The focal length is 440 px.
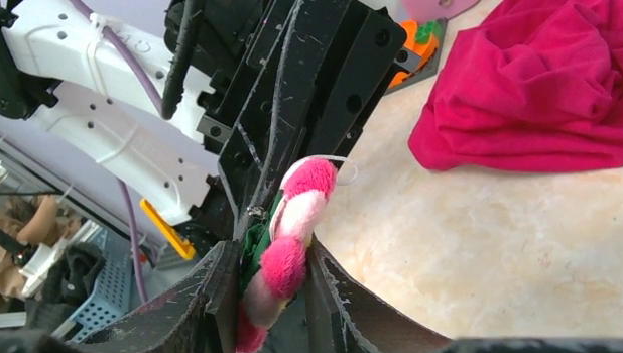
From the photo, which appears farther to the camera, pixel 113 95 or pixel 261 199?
pixel 113 95

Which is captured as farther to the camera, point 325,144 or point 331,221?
point 331,221

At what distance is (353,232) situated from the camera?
529mm

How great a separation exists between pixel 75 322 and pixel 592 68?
81.3cm

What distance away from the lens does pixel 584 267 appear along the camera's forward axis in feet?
1.095

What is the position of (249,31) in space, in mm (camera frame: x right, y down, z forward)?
(-39, -90, 273)

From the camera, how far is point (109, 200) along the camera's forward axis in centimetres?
81.3

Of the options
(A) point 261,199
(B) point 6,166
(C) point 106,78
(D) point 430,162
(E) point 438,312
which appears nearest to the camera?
(A) point 261,199

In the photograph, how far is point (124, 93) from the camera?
357 mm

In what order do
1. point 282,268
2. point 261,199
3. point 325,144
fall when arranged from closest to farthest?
1. point 282,268
2. point 261,199
3. point 325,144

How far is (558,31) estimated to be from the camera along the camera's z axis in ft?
1.389

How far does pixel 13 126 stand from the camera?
711 mm

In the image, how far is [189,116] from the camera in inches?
13.58

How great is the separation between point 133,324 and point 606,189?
1.283ft

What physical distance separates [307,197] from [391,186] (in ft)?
1.384

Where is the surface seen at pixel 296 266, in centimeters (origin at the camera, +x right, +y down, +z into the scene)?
(-0.4, 2.4, 11.7)

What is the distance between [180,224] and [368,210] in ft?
0.743

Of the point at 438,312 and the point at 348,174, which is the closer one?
the point at 438,312

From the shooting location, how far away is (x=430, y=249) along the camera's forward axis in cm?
43.8

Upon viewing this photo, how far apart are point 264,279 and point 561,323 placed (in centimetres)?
28.4

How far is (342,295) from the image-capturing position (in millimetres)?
94

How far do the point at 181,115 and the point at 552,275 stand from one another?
316 mm

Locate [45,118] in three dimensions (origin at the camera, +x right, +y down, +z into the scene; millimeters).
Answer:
(-261, -57, 410)
